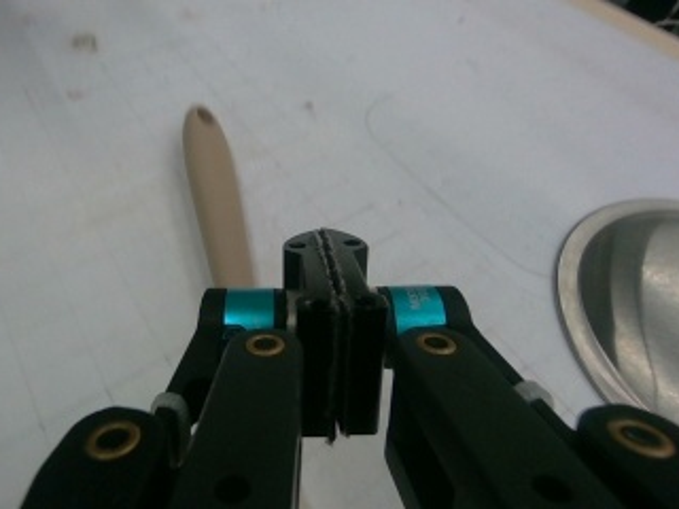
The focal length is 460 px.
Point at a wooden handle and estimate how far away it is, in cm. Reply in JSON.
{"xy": [215, 200], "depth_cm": 22.1}
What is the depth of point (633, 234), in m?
0.207
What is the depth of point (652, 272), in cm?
19.3
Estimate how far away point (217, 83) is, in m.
0.280
